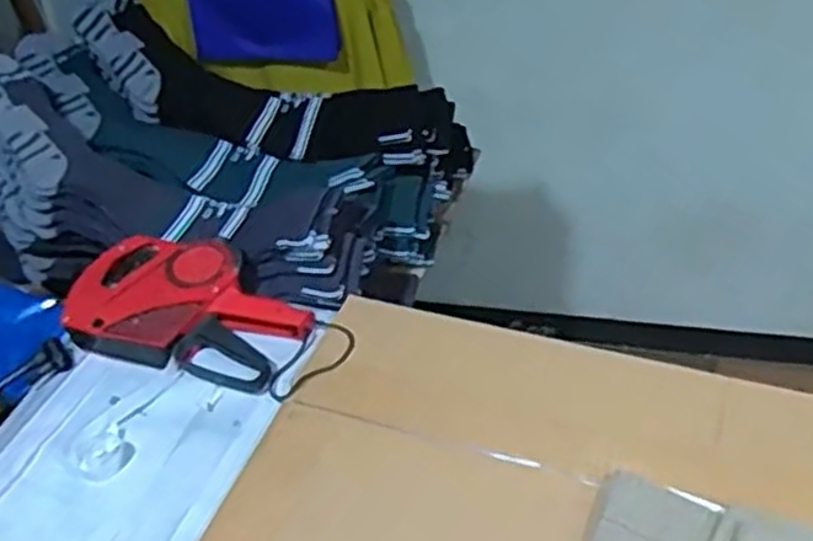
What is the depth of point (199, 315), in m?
0.786
